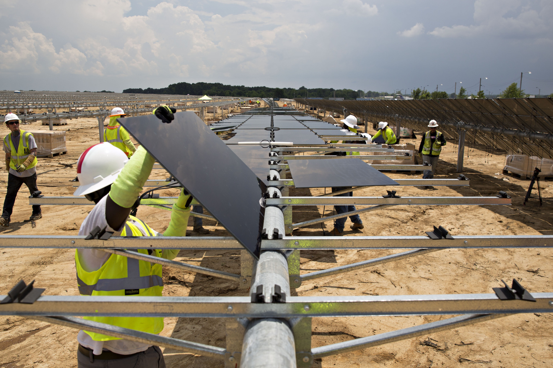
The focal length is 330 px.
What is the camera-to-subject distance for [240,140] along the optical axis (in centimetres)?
653

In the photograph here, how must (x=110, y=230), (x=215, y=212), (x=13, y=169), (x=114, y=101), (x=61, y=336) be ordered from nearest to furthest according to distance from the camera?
(x=215, y=212), (x=110, y=230), (x=61, y=336), (x=13, y=169), (x=114, y=101)

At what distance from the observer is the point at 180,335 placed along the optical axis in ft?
12.6

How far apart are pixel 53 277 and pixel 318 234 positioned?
177 inches

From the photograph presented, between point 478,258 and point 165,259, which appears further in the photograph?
point 478,258

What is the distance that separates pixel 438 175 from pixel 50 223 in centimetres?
1199

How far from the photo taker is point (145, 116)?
1629mm

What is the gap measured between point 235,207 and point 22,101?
31287 mm

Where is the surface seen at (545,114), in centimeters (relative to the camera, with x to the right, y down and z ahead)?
(707, -184, 880)

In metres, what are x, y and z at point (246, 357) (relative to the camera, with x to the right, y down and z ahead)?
(-0.11, 0.64, 1.24)

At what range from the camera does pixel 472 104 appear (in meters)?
12.1

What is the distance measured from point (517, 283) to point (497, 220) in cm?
744

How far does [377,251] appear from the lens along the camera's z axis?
6.09 metres

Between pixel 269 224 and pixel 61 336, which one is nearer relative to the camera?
pixel 269 224

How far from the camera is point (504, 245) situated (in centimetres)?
211

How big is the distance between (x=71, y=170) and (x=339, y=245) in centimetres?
1291

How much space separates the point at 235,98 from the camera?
73440mm

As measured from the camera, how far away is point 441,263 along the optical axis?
557 cm

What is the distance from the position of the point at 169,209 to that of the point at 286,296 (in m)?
2.48

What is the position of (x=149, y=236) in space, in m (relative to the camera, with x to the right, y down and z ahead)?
(-0.86, 0.35, 2.26)

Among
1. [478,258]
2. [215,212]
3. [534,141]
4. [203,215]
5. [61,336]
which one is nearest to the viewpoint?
[215,212]

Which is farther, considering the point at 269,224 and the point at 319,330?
the point at 319,330

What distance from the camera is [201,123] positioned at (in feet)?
8.17
